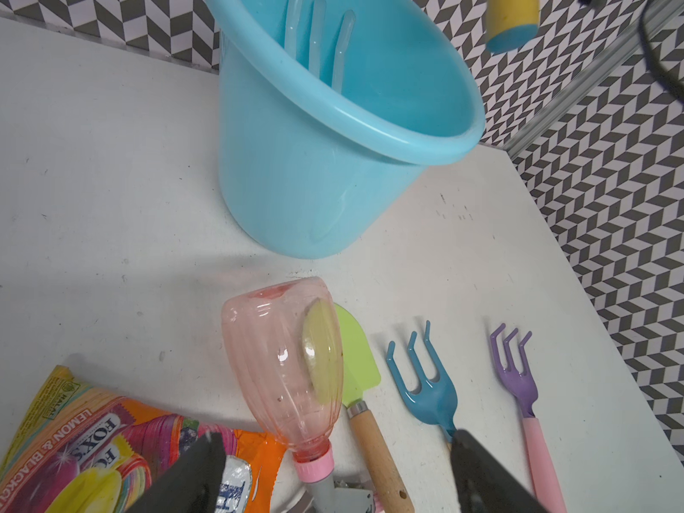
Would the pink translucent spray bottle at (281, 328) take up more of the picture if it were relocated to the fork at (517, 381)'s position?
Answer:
no
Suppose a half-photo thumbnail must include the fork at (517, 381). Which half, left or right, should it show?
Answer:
right
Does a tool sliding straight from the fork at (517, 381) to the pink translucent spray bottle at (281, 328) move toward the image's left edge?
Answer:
yes
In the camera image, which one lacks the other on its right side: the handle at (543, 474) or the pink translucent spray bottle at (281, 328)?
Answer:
the handle
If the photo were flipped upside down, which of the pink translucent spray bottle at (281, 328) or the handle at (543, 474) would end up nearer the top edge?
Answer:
the handle
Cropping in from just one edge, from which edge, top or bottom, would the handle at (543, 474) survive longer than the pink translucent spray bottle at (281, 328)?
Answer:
top
